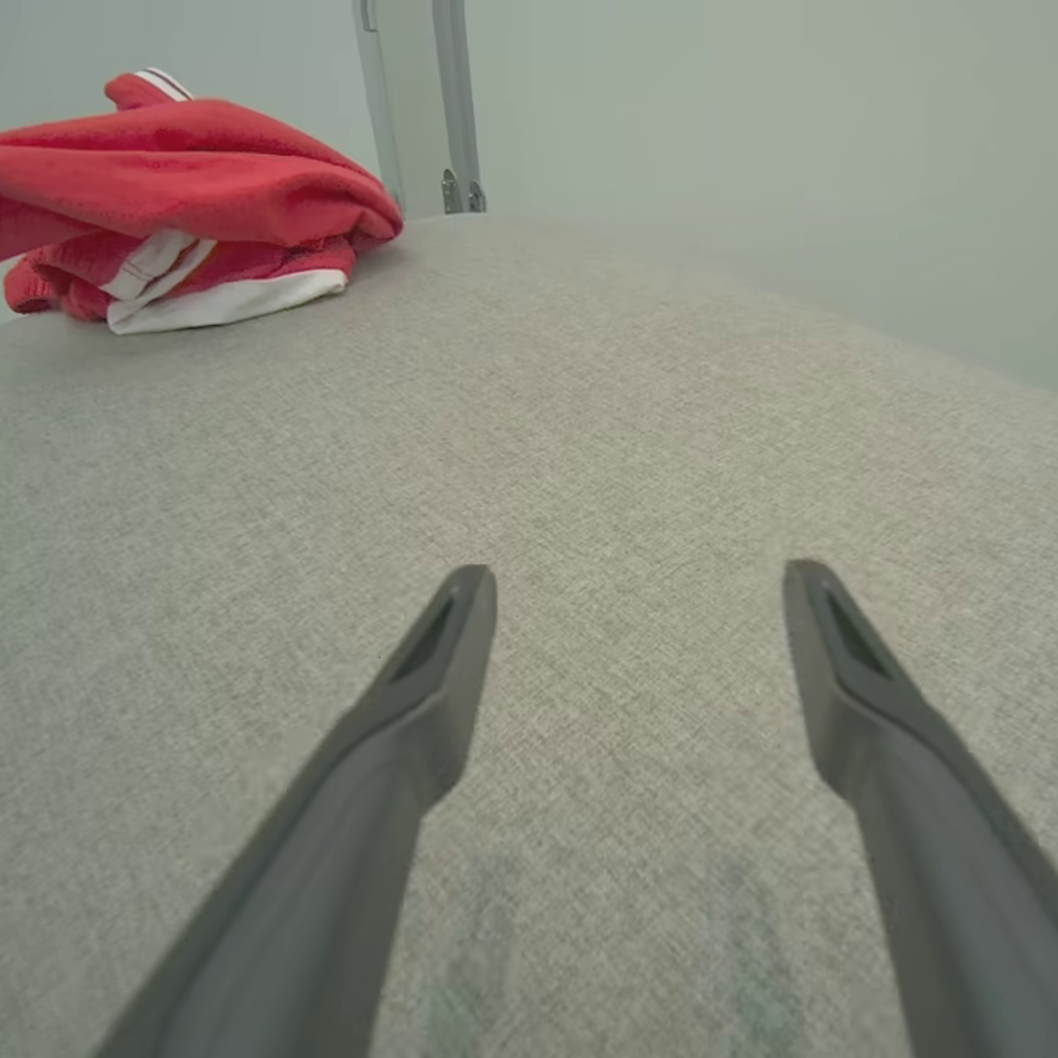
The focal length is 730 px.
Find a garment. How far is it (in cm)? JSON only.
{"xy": [187, 218], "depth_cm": 31.0}
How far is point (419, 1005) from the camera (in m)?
0.131
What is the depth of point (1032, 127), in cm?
53.1
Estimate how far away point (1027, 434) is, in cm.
28.1
